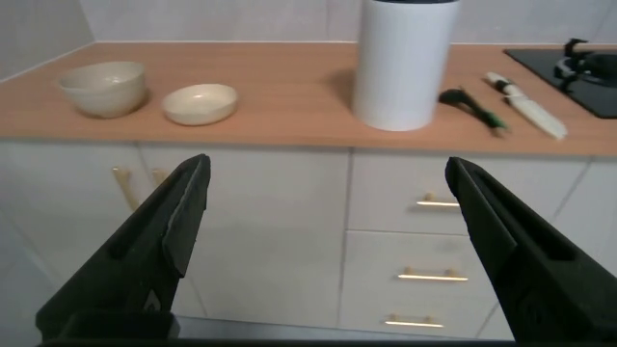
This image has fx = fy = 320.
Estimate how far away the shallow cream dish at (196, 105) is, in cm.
56.7
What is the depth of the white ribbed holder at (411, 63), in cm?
48.9
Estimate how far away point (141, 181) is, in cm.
61.6
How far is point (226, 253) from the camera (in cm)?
76.5
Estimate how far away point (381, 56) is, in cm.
45.9
